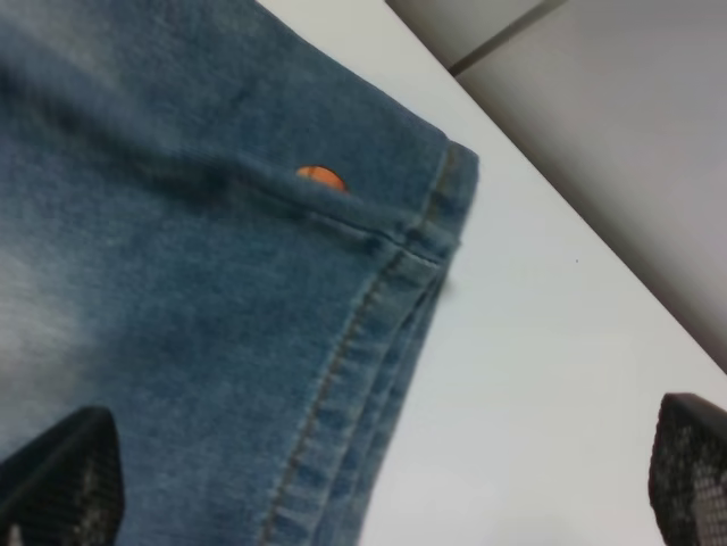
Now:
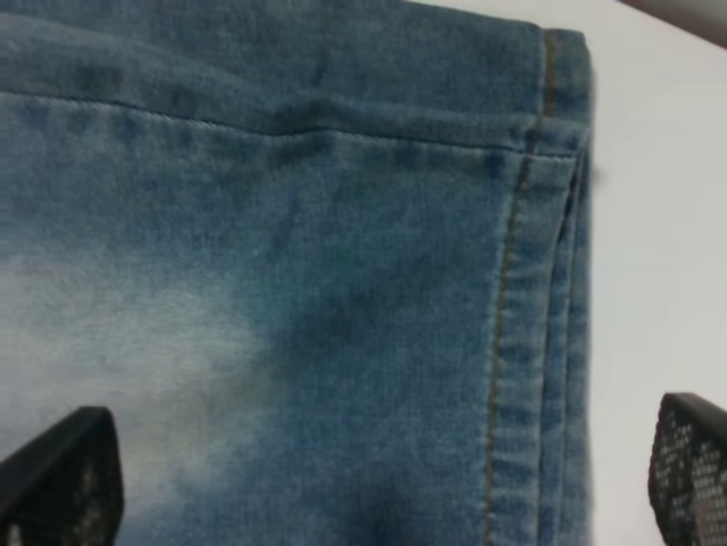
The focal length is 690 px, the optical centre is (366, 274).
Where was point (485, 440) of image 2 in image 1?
[275, 493]
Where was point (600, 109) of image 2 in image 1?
[471, 226]
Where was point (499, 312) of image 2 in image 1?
[329, 375]
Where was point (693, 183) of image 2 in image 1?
[522, 316]
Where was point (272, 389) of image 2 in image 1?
[79, 386]
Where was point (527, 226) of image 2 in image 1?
[379, 306]
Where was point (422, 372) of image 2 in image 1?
[237, 412]
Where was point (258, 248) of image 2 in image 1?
[116, 239]
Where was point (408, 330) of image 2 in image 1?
[239, 368]
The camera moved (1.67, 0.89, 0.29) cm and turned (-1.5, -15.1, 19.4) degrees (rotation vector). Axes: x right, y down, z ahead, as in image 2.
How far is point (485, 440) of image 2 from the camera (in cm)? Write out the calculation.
Match in image 1: (275, 493)
Lens distortion: small
With the camera's turn undone = (275, 493) rotated by (1.5, 15.1, -19.4) degrees = (530, 463)
Shift in x = 530 - 485 = 45 px
Pixels from centre = 530 - 366 = 164 px
Depth = (focal length * move right - pixels from centre * move ahead) / shift = (690 * 1.67 - 164 * 0.29) / 45 = (1152.3 - 47.56) / 45 = 1104.74 / 45 = 24.5 cm
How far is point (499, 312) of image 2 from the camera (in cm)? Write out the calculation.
Match in image 1: (329, 375)
Lens distortion: small
With the camera's turn undone = (329, 375) rotated by (1.5, 15.1, -19.4) degrees = (543, 335)
Shift in x = 543 - 499 = 44 px
Pixels from centre = 543 - 366 = 177 px
Depth = (focal length * move right - pixels from centre * move ahead) / shift = (690 * 1.67 - 177 * 0.29) / 44 = (1152.3 - 51.33) / 44 = 1100.97 / 44 = 25.0 cm
